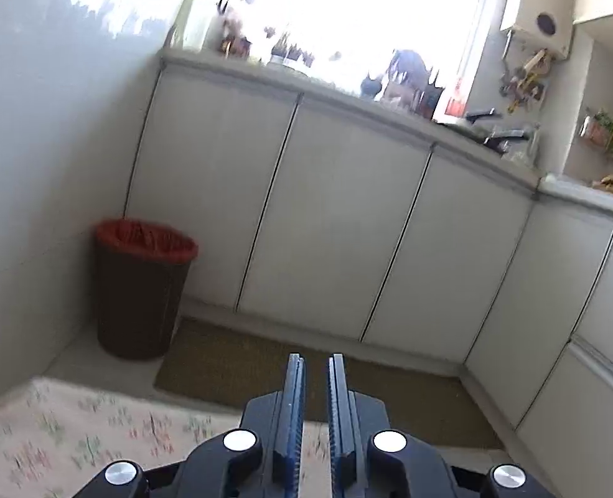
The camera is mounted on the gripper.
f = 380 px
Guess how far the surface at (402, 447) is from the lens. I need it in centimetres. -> 7.2 centimeters
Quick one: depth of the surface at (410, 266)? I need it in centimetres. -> 113.1 centimeters
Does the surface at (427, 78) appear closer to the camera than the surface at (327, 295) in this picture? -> No
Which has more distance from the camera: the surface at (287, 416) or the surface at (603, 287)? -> The surface at (603, 287)
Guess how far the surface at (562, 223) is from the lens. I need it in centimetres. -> 93.0 centimeters
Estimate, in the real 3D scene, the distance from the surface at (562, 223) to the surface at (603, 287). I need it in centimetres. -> 26.4 centimeters
